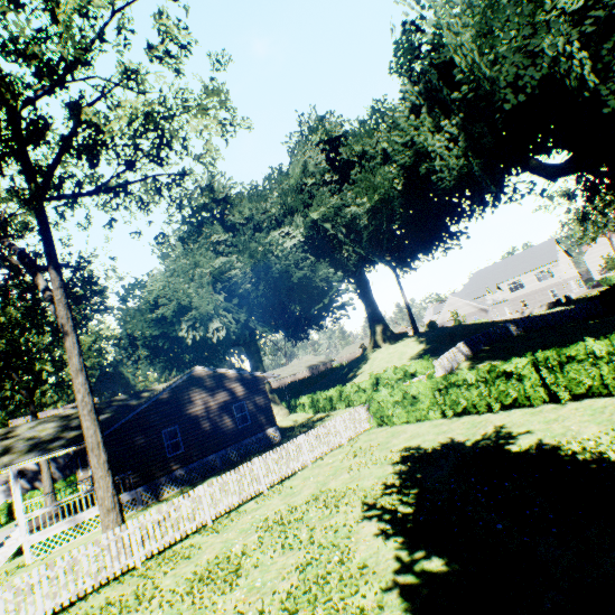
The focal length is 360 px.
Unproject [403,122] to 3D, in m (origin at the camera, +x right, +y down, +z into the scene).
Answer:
(6.06, -11.74, 22.43)

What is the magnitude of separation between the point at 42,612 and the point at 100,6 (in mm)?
18018

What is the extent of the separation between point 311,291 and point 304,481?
20113 mm

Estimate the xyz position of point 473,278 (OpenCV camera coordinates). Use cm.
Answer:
(3544, -646, 7819)

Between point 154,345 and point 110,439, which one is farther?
point 154,345

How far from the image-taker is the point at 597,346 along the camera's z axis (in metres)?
12.2

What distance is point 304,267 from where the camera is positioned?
31909 mm

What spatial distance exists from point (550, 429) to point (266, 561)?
29.5 ft

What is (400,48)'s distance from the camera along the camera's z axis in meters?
26.5

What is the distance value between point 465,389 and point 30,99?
62.4 feet

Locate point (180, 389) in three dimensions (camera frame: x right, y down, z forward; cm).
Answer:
(-832, 529, 2338)

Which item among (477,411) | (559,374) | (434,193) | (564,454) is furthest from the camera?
(434,193)

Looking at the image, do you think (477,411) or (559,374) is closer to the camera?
(559,374)

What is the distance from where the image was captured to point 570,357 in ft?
42.1

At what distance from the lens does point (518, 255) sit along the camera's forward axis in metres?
72.2

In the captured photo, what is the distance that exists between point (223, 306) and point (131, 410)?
1186cm

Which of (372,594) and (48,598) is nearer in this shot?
(372,594)

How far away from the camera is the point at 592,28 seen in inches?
485

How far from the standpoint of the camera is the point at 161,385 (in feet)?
89.5

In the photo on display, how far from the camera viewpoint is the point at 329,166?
42354 mm

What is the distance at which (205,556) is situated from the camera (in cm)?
1044

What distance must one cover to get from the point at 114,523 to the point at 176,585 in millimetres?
4500

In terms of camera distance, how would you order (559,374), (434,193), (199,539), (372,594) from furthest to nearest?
(434,193) > (559,374) > (199,539) > (372,594)
